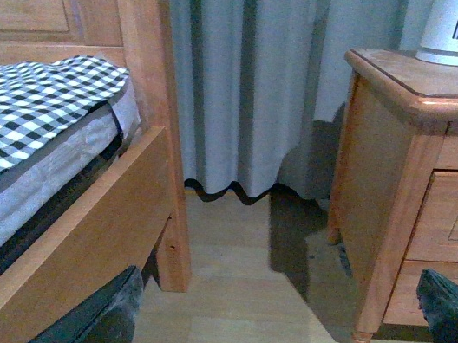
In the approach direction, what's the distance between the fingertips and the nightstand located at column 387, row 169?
37 cm

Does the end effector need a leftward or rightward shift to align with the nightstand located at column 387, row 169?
Right

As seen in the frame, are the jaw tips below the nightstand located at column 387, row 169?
Yes

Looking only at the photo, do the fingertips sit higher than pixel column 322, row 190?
No

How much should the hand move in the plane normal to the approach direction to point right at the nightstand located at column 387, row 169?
19 cm to the right / 13 cm down

